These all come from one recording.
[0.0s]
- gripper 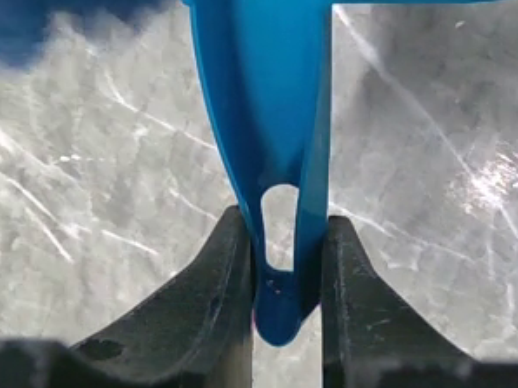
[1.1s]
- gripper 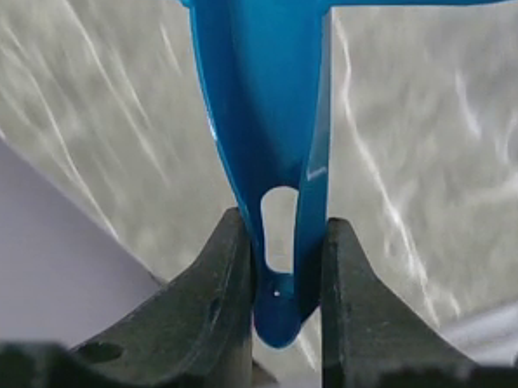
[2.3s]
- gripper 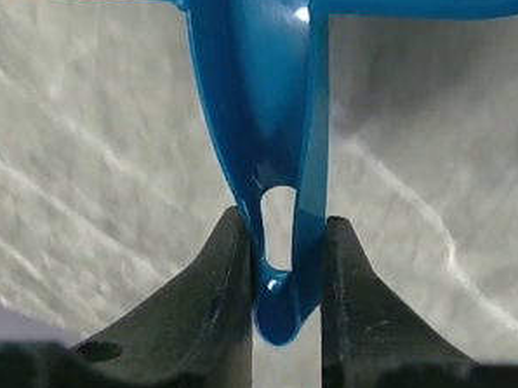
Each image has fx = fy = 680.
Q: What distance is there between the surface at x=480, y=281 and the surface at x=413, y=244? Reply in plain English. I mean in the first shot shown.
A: Roughly 2.3 cm.
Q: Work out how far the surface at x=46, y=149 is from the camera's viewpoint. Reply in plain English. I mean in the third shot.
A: 20.3 cm from the camera.
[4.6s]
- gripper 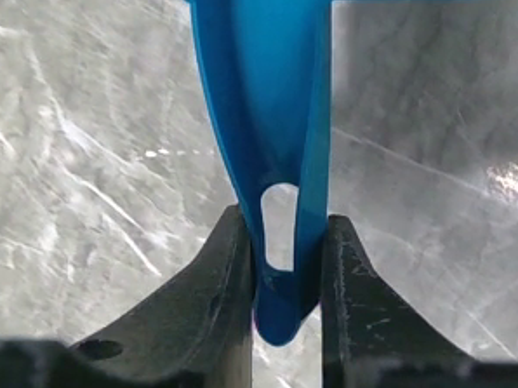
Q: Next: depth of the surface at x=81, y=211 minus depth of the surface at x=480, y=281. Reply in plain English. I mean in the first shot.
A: The gap is 3.4 cm.
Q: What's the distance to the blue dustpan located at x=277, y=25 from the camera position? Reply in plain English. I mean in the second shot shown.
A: I'd say 10.8 cm.
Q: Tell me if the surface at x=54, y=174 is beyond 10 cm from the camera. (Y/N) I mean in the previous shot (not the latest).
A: Y
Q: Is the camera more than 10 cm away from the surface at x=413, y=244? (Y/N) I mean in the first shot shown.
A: Y
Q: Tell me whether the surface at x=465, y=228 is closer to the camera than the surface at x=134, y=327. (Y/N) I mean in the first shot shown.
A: N
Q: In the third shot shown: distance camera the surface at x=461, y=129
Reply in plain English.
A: Roughly 15.3 cm from the viewpoint.
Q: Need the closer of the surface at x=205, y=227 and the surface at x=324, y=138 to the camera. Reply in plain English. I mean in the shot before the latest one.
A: The surface at x=324, y=138, it seems.
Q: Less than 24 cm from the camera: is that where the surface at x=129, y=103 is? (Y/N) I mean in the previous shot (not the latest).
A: Y
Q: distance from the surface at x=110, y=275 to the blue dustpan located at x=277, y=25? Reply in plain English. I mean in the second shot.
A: About 29.3 cm.
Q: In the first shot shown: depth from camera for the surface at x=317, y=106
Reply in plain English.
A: That's 11.4 cm.
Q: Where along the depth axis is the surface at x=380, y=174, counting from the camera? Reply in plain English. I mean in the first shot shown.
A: Roughly 19.8 cm.
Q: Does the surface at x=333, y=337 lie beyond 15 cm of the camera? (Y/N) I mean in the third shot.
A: N
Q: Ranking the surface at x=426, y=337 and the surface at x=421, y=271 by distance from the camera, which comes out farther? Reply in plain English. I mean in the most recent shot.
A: The farther one is the surface at x=421, y=271.
